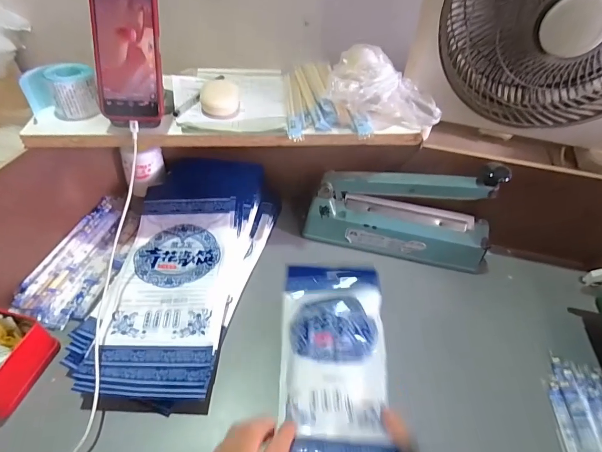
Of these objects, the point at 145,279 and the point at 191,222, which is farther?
the point at 191,222

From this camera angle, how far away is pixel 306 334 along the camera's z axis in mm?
467

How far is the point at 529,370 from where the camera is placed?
0.519 m

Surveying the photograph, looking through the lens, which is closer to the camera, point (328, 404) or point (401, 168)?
point (328, 404)

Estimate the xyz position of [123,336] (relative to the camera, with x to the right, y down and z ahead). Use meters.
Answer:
(-0.231, 0.144, 0.465)

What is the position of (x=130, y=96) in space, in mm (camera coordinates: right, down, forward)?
(-222, -168, 464)

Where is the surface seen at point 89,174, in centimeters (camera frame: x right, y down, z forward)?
(-35.0, -8.5, 59.1)

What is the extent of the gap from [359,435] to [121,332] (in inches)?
12.70

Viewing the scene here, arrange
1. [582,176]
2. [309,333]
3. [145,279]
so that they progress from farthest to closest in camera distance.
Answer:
[582,176] > [145,279] > [309,333]

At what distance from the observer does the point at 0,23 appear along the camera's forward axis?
0.930m

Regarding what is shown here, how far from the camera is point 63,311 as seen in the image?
494 mm

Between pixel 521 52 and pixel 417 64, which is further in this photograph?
pixel 417 64

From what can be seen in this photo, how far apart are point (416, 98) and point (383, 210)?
0.179 meters

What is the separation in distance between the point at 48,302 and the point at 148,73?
0.348m

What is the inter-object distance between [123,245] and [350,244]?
0.384 metres

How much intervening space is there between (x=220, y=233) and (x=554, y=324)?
1.816 feet

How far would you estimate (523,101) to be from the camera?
1.826 feet

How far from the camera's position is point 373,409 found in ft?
1.278

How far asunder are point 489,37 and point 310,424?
564 mm

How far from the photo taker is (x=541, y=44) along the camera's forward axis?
49.2cm

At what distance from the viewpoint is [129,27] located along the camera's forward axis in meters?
0.449

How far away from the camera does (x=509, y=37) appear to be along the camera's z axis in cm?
50.6

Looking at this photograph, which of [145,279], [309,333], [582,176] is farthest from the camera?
[582,176]
